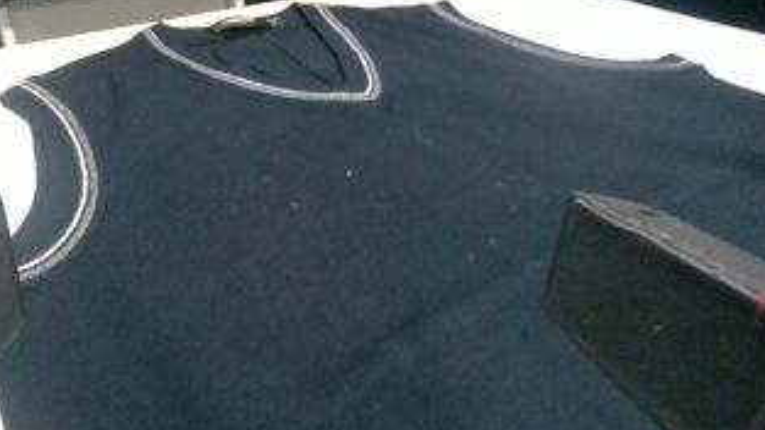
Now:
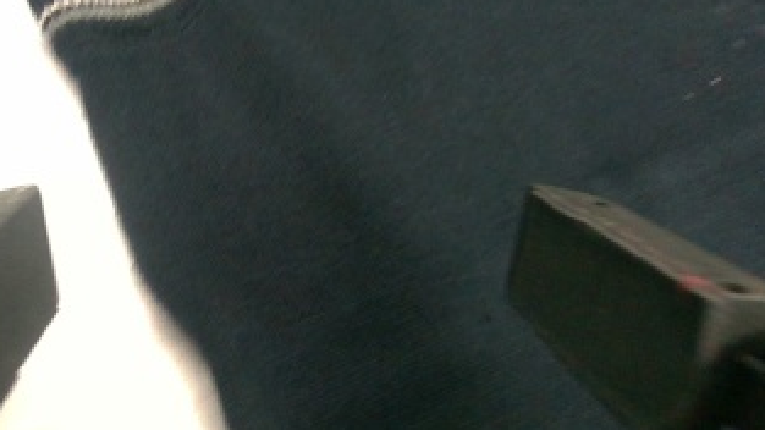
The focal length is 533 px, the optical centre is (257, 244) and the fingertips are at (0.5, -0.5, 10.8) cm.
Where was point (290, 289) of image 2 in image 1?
out of view
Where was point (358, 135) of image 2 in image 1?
[195, 337]
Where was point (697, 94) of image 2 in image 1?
[478, 253]
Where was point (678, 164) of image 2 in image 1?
[460, 313]
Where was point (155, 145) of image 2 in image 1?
[36, 374]
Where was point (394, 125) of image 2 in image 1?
[228, 323]
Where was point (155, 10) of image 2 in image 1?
[42, 272]
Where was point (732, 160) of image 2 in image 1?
[505, 301]
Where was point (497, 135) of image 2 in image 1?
[314, 316]
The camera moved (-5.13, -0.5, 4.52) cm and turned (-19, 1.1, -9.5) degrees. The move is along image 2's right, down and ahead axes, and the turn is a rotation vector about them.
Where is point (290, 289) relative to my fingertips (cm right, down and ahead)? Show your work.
Match in image 1: out of view, so can't triangulate
Depth ≈ 12.1 cm
Right of the camera = (x − centre x) × depth ÷ focal length = (290 − 257) × 12.1 ÷ 533 = 0.7 cm
Down from the camera = (y − centre y) × depth ÷ focal length = (289 − 244) × 12.1 ÷ 533 = 1.0 cm
From the fingertips = (right, down, depth) − fingertips = (0.7, 1.0, 12.1) − (0.5, -0.5, 10.8) = (0.2, 1.5, 1.3) cm
Would closing now pinch that exact spot? no
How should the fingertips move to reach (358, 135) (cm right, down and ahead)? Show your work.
Match in image 1: (195, 337)
Lens distortion: small
Without the rotation = (195, 337) rotated by (19, -1.1, 9.5) degrees = (185, 147)
Shift in x = 185 − 358 = -173 px
Pixels from centre = 185 − 257 = -72 px
Depth = (focal length × move right − pixels from centre × move ahead) ÷ shift = (533 × (-5.13) − (-72) × 4.52) ÷ (-173) = (-2734.29 − (-325.44)) ÷ (-173) = -2408.85 ÷ (-173) = 13.9 cm
Right of the camera = (x − centre x) × depth ÷ focal length = (358 − 257) × 13.9 ÷ 533 = 2.6 cm
Down from the camera = (y − centre y) × depth ÷ focal length = (135 − 244) × 13.9 ÷ 533 = -2.8 cm
From the fingertips = (right, down, depth) − fingertips = (2.6, -2.8, 13.9) − (0.5, -0.5, 10.8) = (2.1, -2.3, 3.1) cm
Would closing now pinch that exact spot? no
